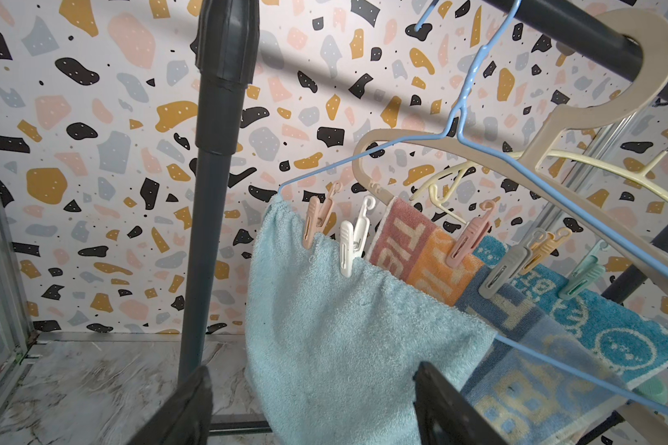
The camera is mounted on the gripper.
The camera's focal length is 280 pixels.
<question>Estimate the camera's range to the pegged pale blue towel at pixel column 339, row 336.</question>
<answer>28.6 cm</answer>
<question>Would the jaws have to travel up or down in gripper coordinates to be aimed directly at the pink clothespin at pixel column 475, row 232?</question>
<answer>down</answer>
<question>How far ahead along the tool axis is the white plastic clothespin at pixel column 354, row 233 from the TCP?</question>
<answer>16.9 cm</answer>
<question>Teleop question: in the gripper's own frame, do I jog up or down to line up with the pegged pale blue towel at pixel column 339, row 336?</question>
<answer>down</answer>
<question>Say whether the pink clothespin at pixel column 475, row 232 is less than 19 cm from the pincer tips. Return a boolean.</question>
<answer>false</answer>
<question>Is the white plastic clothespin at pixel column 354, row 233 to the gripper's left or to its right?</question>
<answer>right</answer>
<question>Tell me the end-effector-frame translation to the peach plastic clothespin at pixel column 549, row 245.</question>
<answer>right: 27.1 cm / down: 7.9 cm / forward: 20.8 cm</answer>
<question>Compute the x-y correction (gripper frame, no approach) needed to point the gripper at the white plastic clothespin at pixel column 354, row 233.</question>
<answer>right: 4.0 cm / down: 4.2 cm</answer>
